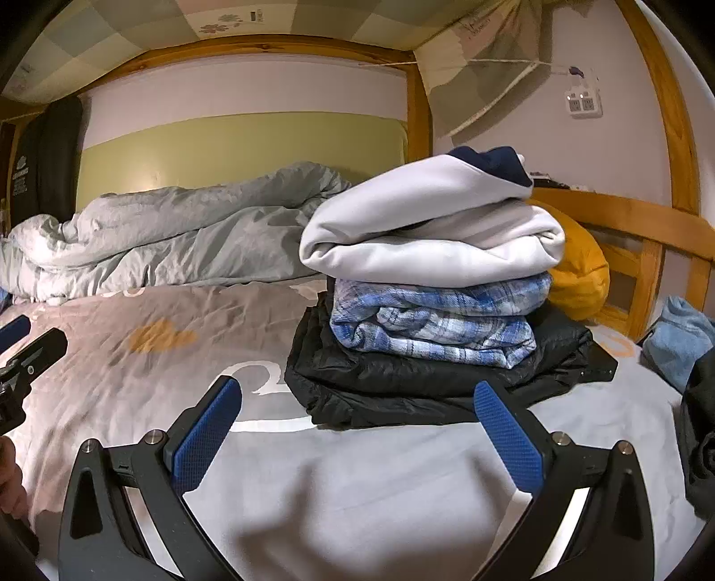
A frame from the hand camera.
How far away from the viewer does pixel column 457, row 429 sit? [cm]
17.2 centimeters

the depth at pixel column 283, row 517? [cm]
11.2 centimeters

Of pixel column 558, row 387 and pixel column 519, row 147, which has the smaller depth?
pixel column 558, row 387

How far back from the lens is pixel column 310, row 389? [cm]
19.0 centimeters

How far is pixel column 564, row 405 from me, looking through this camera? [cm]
18.2 centimeters

